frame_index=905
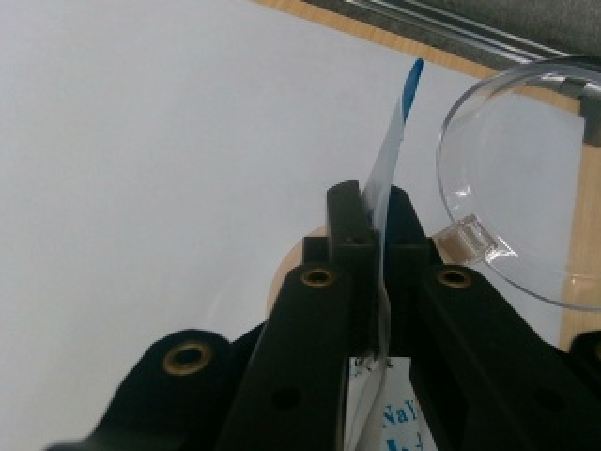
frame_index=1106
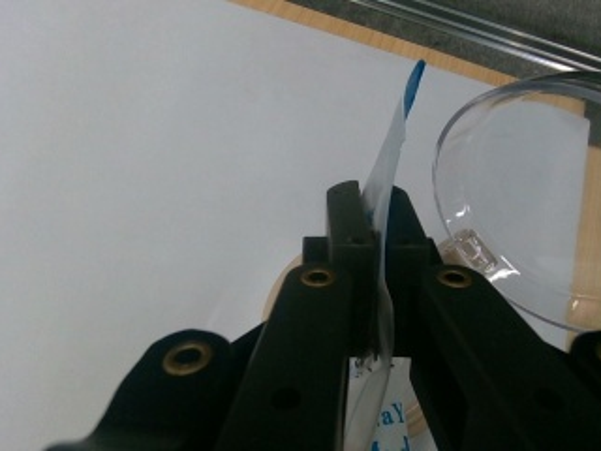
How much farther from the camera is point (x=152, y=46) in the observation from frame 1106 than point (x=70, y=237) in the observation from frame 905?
3.9 cm
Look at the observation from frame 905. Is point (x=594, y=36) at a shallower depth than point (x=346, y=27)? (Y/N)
N
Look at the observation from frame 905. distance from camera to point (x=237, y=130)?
27.9 cm
